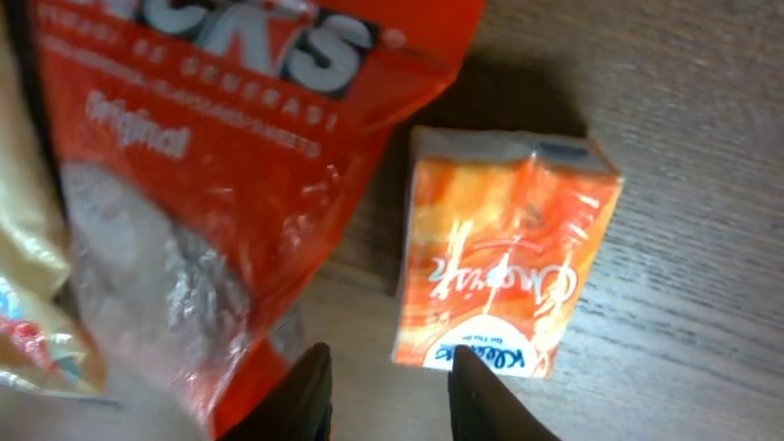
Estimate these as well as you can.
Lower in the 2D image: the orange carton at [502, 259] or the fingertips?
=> The fingertips are lower in the 2D image.
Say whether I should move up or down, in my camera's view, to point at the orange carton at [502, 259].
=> Shift up, then it points at the orange carton at [502, 259].
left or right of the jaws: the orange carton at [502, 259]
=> Right, no doubt.
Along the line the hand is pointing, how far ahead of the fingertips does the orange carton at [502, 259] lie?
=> Roughly 0.015 m ahead of the tips.
